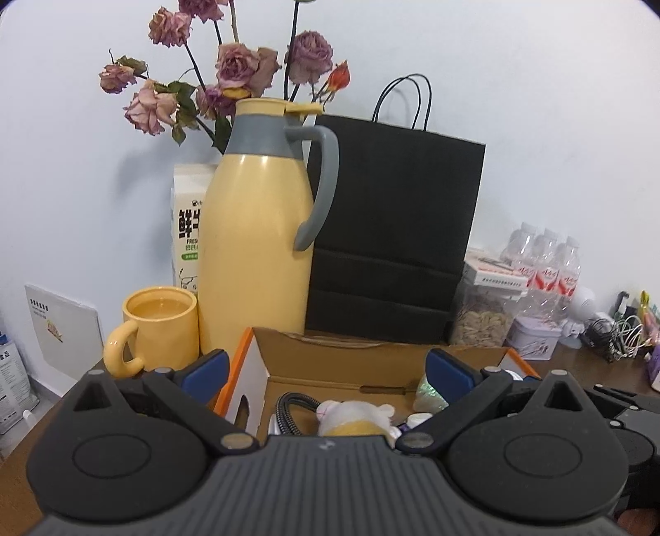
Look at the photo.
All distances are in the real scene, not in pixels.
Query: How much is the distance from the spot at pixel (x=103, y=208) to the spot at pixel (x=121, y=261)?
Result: 14.0 cm
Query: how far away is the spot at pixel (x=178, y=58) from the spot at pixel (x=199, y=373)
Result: 65.5 cm
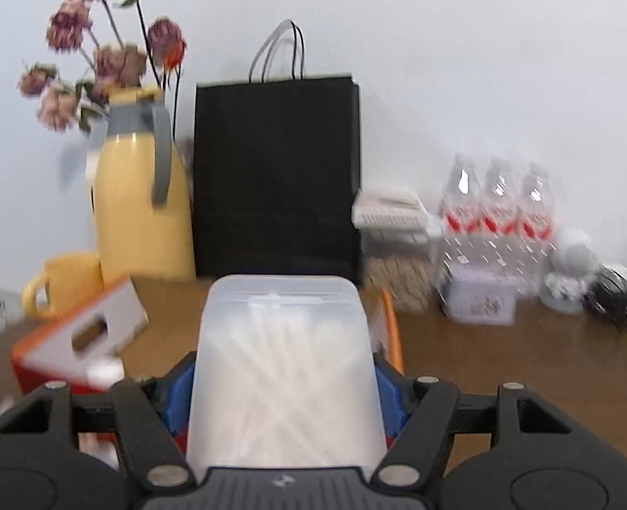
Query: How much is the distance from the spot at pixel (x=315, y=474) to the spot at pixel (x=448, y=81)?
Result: 64.1 cm
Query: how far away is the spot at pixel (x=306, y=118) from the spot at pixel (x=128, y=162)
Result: 24.8 cm
